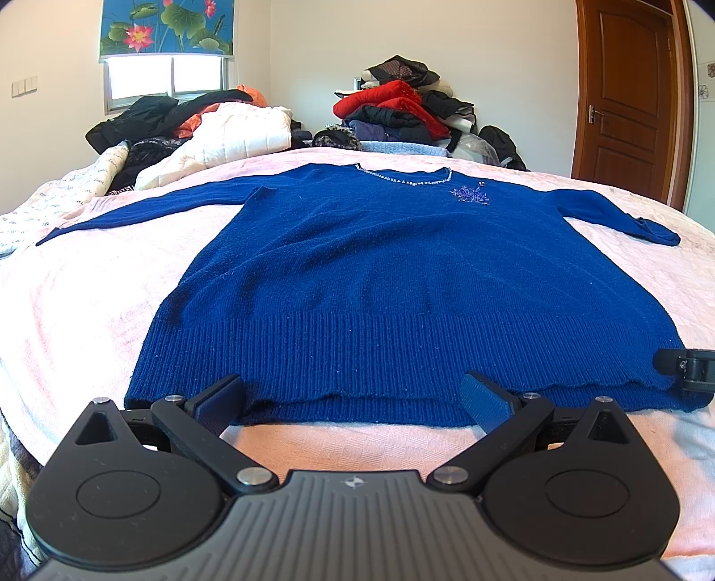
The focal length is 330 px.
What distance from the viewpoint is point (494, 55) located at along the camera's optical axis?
5.758 feet

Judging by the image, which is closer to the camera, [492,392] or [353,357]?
[492,392]

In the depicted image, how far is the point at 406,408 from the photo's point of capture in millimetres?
138

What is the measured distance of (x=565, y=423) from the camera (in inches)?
3.21

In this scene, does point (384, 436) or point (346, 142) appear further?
point (346, 142)

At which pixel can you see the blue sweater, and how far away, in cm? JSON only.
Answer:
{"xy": [402, 286], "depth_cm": 22.0}

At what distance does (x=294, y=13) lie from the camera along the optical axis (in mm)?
2121

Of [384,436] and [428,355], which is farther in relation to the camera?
[428,355]

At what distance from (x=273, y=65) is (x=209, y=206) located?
2.89m

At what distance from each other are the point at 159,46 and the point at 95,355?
2.46 m

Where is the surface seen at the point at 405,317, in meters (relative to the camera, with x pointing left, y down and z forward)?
(-0.030, 0.012, 0.189)

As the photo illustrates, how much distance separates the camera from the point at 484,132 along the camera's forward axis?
2.01m

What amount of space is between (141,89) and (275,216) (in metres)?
2.19

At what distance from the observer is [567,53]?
1.50m

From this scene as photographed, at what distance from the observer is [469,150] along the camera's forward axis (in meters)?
1.81

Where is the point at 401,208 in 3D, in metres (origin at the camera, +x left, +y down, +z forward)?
(-0.055, -0.101, 0.374)

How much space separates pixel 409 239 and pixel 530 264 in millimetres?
109

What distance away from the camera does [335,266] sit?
24.4 cm
